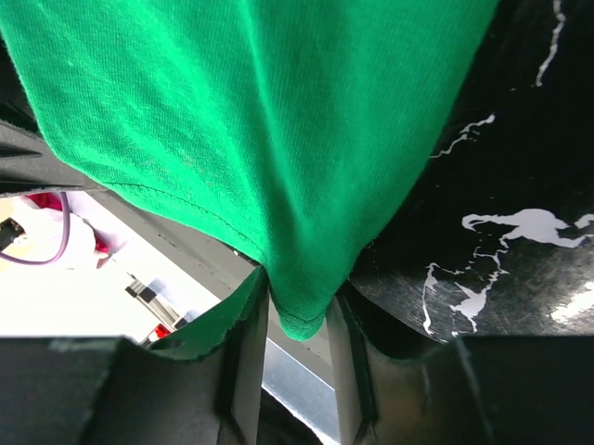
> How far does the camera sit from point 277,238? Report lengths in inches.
4.3
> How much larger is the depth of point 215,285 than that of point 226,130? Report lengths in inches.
7.9
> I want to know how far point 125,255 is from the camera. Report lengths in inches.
23.4
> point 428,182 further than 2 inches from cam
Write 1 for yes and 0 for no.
1
